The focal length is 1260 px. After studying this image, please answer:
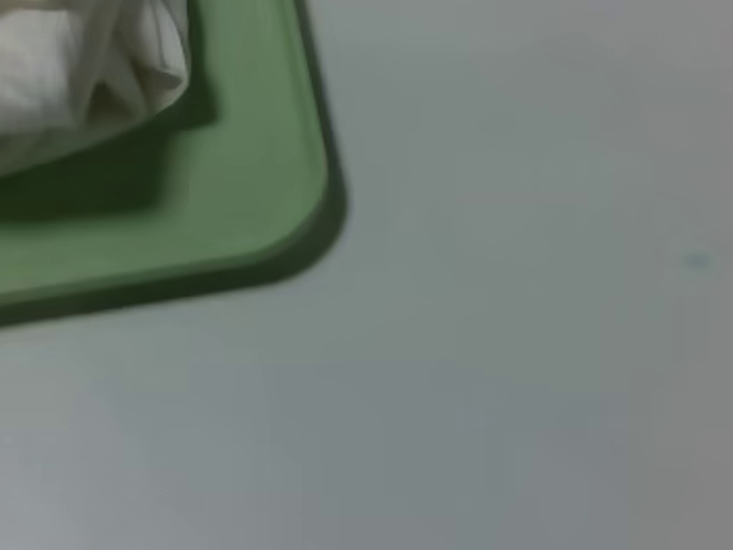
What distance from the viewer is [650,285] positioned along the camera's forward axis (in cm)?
40.4

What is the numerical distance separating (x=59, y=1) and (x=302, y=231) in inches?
4.09

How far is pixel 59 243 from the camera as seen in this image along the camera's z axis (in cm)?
41.1

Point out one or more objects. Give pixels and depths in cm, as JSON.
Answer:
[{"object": "tray", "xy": [250, 75], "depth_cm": 44.6}]

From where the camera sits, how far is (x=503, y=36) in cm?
45.5

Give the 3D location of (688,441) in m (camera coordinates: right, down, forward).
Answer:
(0.094, 0.049, 0.378)

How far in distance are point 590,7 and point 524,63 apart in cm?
3.6

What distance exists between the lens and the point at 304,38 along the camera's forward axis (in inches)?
17.94

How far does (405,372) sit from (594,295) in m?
0.07

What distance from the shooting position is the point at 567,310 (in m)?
0.40

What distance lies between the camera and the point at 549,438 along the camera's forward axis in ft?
1.24

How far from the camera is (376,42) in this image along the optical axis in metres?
0.45

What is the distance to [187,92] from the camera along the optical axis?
443mm

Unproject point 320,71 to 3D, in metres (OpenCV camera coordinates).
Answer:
(-0.016, -0.073, 0.448)

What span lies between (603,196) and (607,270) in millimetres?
29
